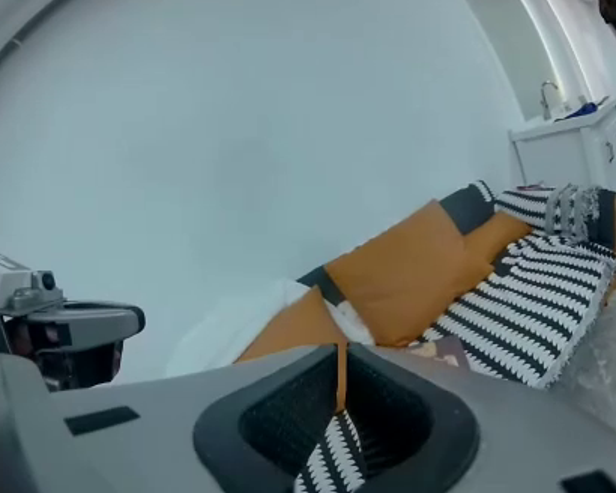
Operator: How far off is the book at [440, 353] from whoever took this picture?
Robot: 0.520 meters
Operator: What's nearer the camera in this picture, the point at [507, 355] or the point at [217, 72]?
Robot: The point at [507, 355]
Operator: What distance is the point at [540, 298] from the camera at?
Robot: 0.468 meters
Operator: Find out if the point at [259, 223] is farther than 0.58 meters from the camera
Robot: Yes
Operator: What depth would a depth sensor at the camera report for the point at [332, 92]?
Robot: 0.835 meters
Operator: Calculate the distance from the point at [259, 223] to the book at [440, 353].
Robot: 0.753 meters
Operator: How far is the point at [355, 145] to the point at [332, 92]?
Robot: 0.249 meters
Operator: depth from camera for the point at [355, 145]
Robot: 0.877 meters
